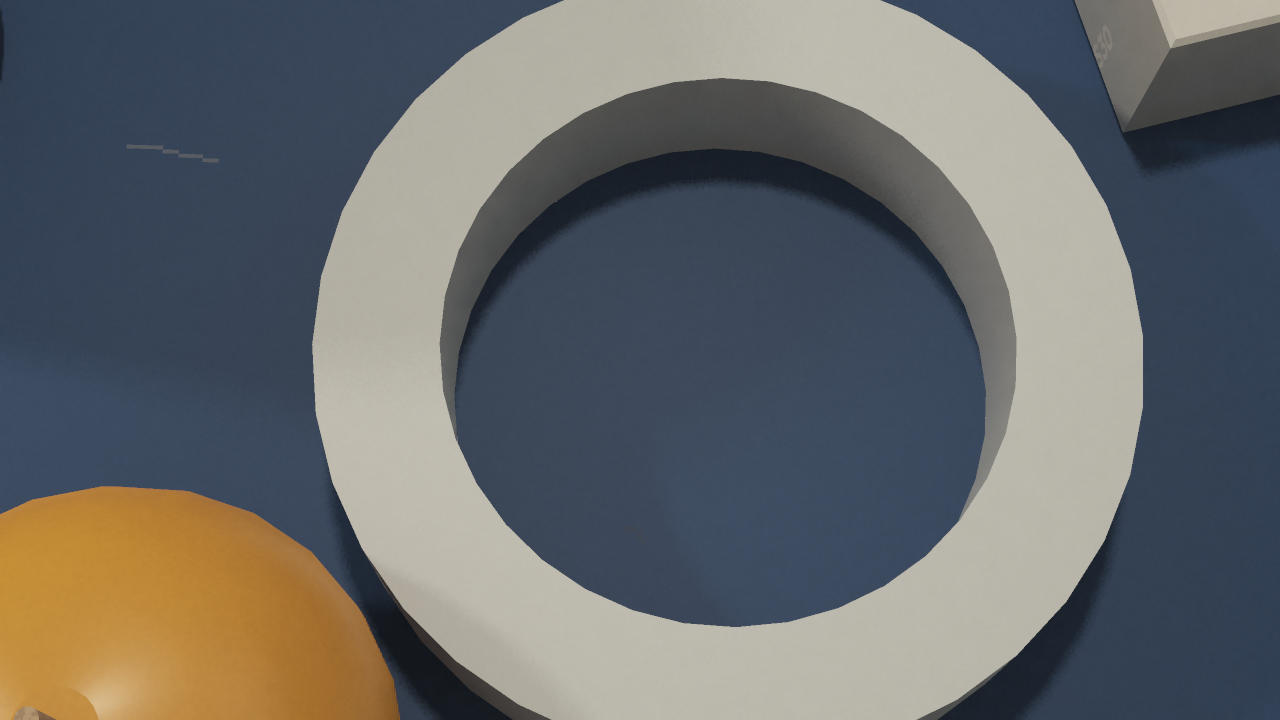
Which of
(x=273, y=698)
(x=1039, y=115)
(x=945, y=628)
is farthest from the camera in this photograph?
(x=1039, y=115)

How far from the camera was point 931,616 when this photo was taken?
10.10 inches

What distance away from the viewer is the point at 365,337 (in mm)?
267

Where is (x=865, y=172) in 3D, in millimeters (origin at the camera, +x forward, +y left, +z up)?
(294, -33, 27)

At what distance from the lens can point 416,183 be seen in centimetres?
27.4

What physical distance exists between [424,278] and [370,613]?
0.048 metres

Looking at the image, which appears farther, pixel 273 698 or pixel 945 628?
pixel 945 628

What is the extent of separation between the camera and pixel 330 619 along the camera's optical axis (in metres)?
0.235

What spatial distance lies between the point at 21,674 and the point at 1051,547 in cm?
12.6

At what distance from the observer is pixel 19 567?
22.4 cm

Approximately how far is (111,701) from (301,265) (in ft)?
0.312

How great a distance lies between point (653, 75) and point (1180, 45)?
0.072m

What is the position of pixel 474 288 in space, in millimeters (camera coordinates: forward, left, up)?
(290, 24, 10)

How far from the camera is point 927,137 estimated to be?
0.907 ft

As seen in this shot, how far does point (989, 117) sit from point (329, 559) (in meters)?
0.110

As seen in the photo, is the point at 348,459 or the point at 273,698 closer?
the point at 273,698

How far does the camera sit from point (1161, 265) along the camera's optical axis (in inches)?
11.68

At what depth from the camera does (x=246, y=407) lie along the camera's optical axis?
28.9cm

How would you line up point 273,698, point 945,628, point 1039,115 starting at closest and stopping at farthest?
point 273,698 → point 945,628 → point 1039,115

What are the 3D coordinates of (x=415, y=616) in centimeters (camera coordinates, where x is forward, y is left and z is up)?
(25.6, 2.8, -3.2)

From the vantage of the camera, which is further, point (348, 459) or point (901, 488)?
point (901, 488)

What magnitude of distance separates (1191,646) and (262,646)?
5.13 inches

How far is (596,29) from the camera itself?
28.1 cm
